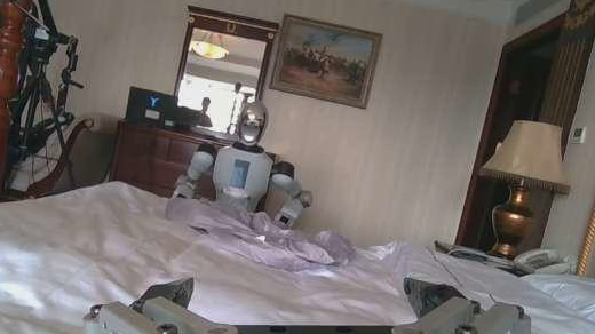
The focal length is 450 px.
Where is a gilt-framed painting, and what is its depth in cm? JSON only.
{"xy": [325, 61], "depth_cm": 361.8}
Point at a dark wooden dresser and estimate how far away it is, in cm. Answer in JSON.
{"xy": [150, 154], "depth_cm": 323.3}
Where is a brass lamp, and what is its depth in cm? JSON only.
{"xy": [526, 160], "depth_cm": 222.3}
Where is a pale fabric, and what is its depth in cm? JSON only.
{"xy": [13, 272], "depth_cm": 68.7}
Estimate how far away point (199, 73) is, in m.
3.63
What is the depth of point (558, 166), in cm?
222.8
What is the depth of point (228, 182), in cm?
222.7
